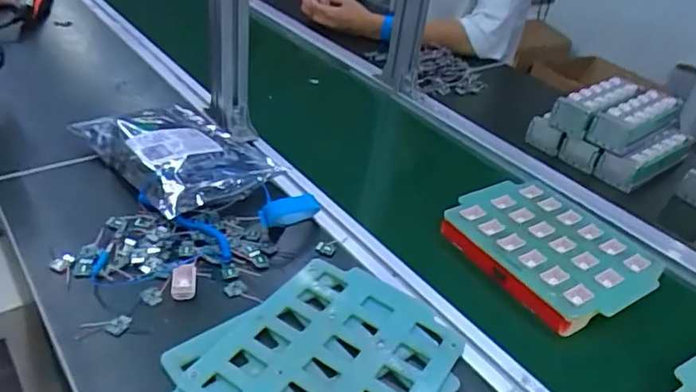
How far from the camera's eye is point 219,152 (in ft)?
2.33

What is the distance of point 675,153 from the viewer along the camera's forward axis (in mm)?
835

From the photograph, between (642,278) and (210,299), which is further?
(642,278)

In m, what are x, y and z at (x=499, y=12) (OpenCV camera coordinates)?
(0.329, -0.399, 1.190)

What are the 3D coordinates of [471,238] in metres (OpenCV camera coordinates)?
(0.152, 0.052, 0.671)

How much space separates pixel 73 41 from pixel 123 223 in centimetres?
71.6

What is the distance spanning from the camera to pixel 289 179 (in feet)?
2.33

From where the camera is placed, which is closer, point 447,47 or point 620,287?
point 620,287

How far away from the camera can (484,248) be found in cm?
65.1

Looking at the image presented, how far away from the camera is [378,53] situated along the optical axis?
1133 mm

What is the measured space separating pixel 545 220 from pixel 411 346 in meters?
0.28

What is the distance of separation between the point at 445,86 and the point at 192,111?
472 millimetres

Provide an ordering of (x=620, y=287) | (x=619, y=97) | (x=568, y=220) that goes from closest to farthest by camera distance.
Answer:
(x=620, y=287) → (x=568, y=220) → (x=619, y=97)

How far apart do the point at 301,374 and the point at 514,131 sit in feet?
3.61

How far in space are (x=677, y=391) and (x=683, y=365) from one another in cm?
3.8

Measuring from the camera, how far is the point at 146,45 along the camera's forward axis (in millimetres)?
1058

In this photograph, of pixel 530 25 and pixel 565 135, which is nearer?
pixel 565 135

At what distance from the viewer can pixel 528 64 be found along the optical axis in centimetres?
237.5

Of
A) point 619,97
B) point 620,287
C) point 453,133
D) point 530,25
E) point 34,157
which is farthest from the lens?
point 530,25

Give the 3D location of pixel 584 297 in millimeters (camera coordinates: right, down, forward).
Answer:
(252, 109, 586)

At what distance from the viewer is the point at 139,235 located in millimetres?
593

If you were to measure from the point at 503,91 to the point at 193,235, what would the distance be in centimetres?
99.3

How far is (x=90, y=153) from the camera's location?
2.366 feet
